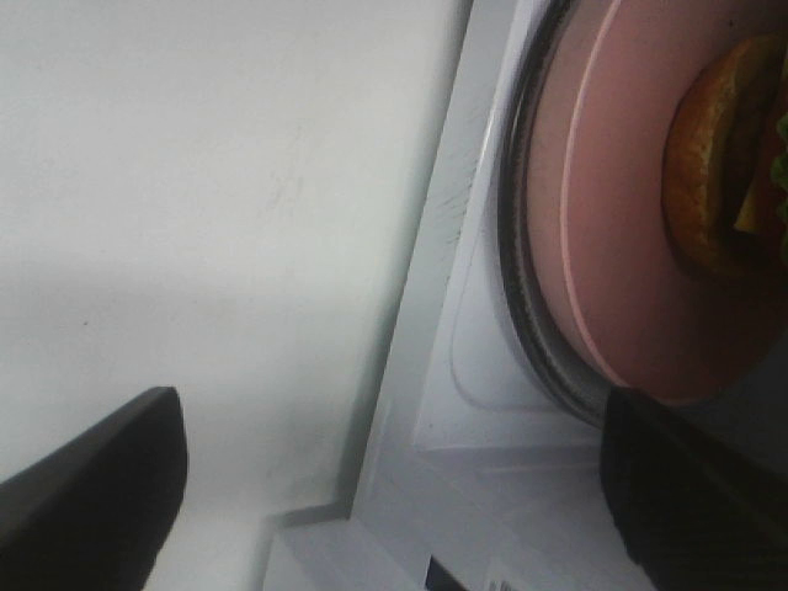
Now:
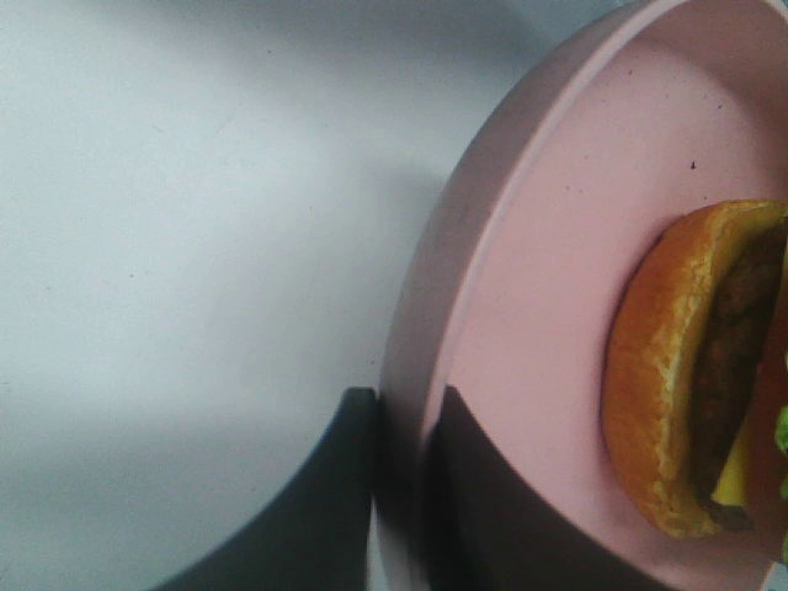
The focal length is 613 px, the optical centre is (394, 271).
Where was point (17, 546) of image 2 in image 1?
out of view
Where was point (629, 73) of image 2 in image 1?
out of view
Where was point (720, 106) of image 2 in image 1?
out of view
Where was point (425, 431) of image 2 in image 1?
on the gripper
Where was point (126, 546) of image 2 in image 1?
out of view
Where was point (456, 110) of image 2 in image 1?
out of view
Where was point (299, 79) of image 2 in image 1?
out of view
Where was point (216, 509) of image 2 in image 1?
out of view
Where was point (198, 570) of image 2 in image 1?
on the gripper
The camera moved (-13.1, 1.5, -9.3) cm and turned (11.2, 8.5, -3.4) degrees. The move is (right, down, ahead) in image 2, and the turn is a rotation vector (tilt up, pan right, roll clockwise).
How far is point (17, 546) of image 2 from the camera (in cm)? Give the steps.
In image 1: out of view, so can't triangulate
Depth: about 19.1 cm
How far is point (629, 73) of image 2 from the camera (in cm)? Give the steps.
In image 1: out of view, so can't triangulate
Depth: about 14.0 cm
